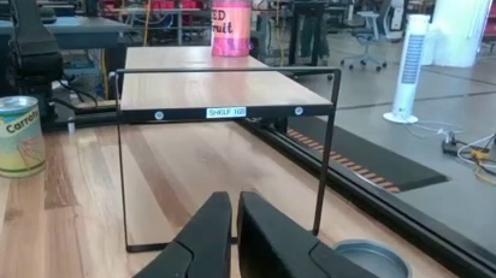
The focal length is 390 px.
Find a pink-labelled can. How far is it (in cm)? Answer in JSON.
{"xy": [231, 10], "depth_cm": 55.4}
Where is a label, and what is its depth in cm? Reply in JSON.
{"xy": [214, 112], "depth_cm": 35.0}
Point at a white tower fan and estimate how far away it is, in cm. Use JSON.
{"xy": [400, 116], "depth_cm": 321.5}
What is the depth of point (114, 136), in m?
0.70
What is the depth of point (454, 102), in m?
3.52
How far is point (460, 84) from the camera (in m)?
4.09
